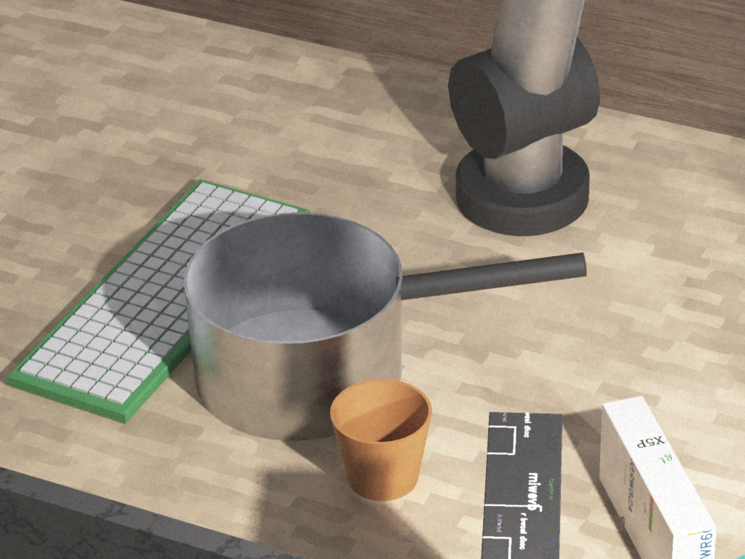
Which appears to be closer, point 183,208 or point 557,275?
point 557,275

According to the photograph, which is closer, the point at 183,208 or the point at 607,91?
the point at 183,208

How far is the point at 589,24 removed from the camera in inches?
171.91

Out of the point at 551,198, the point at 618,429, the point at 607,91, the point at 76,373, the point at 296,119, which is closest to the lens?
the point at 618,429

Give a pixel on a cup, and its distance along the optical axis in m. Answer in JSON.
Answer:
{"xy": [381, 436], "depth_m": 2.350}

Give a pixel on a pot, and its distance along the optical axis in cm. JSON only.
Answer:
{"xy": [311, 300], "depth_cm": 252.4}

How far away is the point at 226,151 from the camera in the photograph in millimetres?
2760

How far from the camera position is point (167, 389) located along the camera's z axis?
8.022 feet

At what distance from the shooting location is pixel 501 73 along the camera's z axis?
254.0cm

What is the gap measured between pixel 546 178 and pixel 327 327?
28.7cm

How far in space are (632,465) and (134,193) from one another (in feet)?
2.35

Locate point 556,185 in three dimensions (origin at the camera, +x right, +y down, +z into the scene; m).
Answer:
(0.186, -0.095, 2.635)

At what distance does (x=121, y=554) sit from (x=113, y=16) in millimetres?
1260

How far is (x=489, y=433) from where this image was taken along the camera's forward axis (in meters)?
1.96

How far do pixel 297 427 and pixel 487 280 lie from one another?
8.56 inches

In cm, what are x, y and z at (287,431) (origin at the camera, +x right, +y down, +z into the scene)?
(-7.7, 13.8, 237.4)

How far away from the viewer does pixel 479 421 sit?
2.40m

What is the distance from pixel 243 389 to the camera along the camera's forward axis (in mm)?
2357

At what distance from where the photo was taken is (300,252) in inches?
98.11
